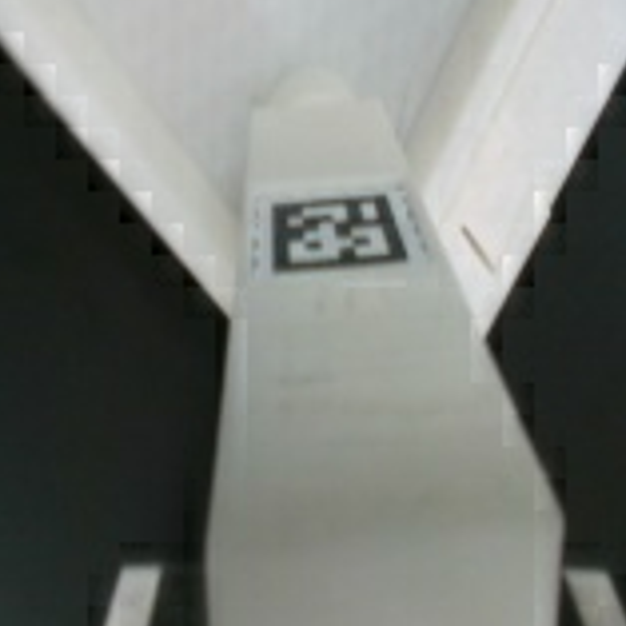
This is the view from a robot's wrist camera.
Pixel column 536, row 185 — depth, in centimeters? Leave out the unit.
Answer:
15.5
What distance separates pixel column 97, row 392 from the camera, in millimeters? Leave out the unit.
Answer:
187
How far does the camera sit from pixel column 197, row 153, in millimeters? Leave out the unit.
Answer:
172
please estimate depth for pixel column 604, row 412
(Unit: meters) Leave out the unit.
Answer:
0.201
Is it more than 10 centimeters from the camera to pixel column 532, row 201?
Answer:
Yes.
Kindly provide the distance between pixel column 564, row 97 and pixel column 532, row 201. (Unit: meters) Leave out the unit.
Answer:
0.016
